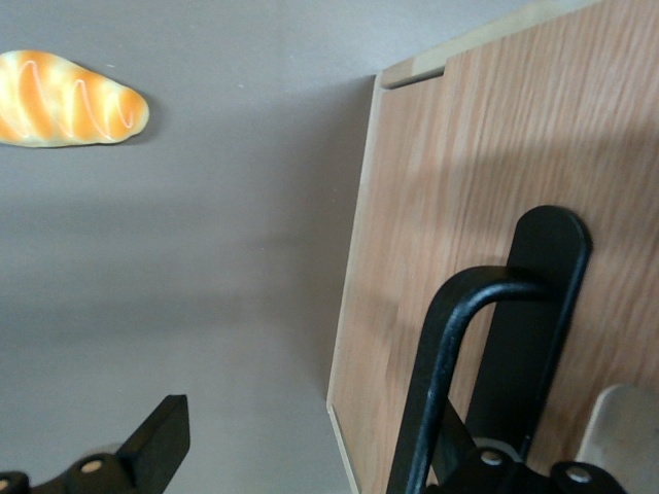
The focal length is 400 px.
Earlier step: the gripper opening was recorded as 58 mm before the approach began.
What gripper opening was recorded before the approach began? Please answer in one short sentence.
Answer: The recorded gripper opening was 58 mm.
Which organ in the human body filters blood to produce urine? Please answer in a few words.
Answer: The kidney
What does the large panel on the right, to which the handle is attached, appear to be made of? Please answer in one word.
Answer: Wood
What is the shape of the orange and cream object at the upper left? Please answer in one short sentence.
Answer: It is elongated with a rounded end, similar to a small loaf.
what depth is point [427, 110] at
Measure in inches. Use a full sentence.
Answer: The camera depth at point [427, 110] is 9.7 in.
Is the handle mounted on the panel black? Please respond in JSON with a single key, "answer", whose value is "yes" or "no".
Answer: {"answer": "yes"}
